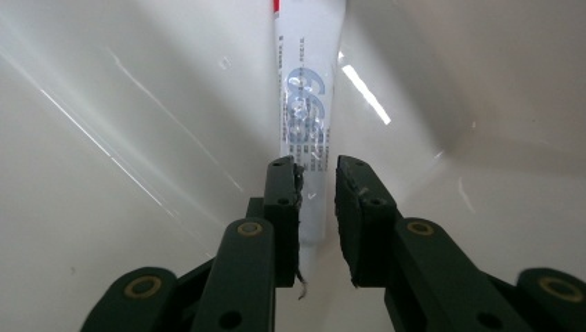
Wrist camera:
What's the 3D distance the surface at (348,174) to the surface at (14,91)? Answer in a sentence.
The distance from the surface at (348,174) to the surface at (14,91) is 160mm.

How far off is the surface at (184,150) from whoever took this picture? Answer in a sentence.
In camera coordinates, the surface at (184,150) has a depth of 150mm.

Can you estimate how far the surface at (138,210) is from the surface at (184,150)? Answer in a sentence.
In the real scene, the surface at (184,150) and the surface at (138,210) are separated by 41mm, point to point.

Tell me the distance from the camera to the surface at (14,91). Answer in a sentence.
From the viewpoint of this photo, the surface at (14,91) is 141mm away.

